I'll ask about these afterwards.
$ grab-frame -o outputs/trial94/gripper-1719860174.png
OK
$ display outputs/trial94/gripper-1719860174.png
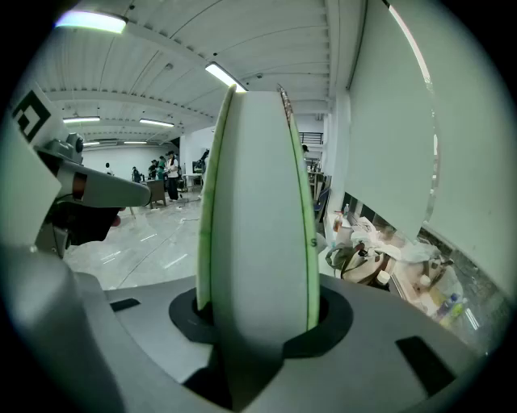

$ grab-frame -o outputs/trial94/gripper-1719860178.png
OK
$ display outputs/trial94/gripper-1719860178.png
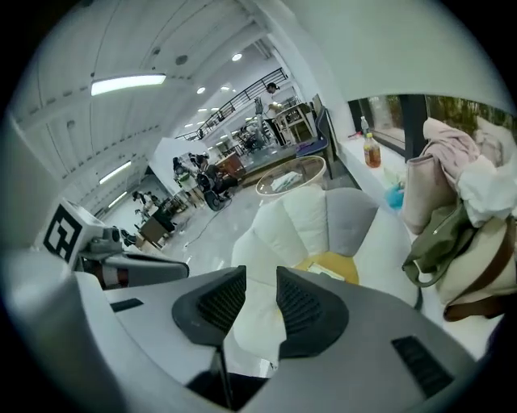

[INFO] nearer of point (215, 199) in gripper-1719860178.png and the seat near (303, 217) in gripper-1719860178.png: The seat near (303, 217) in gripper-1719860178.png.
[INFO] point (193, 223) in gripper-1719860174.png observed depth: 197 centimetres.
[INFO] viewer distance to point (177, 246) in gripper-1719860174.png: 137 centimetres.
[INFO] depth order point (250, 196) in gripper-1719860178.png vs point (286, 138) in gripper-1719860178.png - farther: Point (286, 138) in gripper-1719860178.png.
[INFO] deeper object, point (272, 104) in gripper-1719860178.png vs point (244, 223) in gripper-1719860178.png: Point (272, 104) in gripper-1719860178.png.
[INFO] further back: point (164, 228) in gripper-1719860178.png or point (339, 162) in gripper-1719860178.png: Point (164, 228) in gripper-1719860178.png.
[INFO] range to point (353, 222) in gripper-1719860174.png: 132 centimetres.
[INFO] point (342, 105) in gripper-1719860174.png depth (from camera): 141 centimetres.
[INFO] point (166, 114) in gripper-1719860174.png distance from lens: 261 centimetres.
